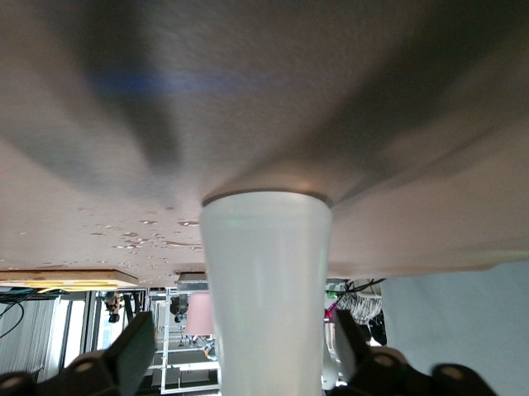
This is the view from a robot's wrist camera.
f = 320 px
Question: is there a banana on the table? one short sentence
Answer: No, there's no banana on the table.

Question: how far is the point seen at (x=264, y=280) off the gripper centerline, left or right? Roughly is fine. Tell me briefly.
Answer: Roughly 0.01 metres right for the point seen at (x=264, y=280).

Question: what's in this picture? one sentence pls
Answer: An upside-down view of a translucent whitish cup-like object against a pale tabletop with some droplets on it, with black gripper parts on either side and a cluttered room behind.

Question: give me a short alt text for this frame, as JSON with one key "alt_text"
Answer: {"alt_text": "Upside-down wrist camera view of a translucent white cup on a table between two dark gripper fingers"}

